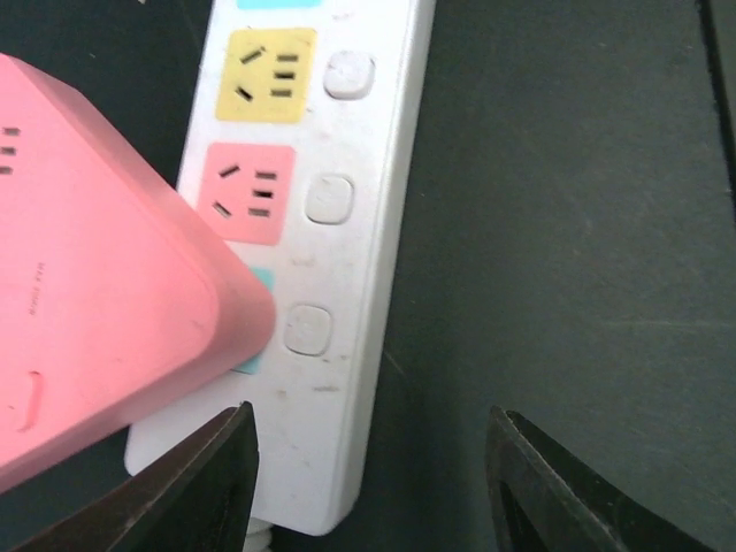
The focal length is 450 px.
[request] Trimming the picture strip by strip from its bottom, does the yellow outlet at pixel <265, 85> survive longer than the teal outlet at pixel <265, 275>?
[reply] yes
[request] Rejecting the object shown higher in the frame, which of the socket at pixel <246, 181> or the yellow outlet at pixel <265, 85> would be chosen?
[reply] the socket
[request] Should the gripper head left in the camera's view if it wants to get sideways closer to the socket?
[reply] yes
